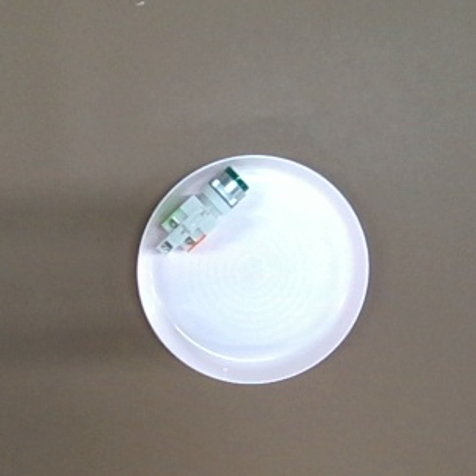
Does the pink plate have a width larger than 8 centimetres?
yes

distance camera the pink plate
about 49.7 centimetres

